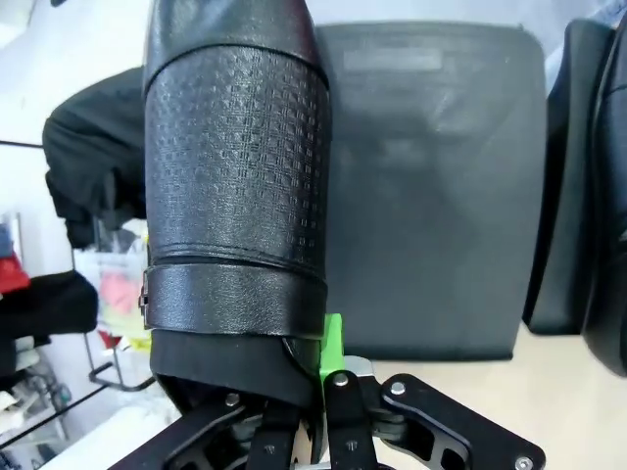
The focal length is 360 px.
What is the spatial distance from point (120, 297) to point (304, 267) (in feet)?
4.678

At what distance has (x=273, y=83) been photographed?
0.103 meters

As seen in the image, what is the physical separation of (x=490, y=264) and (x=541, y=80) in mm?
135

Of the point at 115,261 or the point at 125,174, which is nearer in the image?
the point at 125,174

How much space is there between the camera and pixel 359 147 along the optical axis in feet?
0.760

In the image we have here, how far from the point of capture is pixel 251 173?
102 mm

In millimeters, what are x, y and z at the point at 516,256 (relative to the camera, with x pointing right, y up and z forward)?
(145, -11, 229)

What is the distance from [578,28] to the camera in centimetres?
16.6

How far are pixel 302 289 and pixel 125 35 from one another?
190.5cm

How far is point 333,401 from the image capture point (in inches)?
3.97

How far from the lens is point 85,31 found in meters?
1.452

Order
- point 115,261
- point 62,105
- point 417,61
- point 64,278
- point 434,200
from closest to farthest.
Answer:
point 417,61 → point 434,200 → point 62,105 → point 64,278 → point 115,261

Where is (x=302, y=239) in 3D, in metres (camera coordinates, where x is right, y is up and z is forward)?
(-0.004, 0.000, 0.111)

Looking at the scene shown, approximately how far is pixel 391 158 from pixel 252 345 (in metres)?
0.170

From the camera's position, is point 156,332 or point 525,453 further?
point 156,332

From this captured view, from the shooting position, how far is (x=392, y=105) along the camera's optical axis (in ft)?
0.712

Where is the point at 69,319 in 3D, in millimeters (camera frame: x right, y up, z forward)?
(-855, -274, 1009)

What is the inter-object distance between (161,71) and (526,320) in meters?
0.301

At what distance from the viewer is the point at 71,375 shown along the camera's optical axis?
1.760 m

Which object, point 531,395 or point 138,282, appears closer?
point 531,395

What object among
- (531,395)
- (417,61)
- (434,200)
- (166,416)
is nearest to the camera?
(417,61)

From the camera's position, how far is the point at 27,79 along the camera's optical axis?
5.218 feet

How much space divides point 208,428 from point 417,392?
0.065 meters
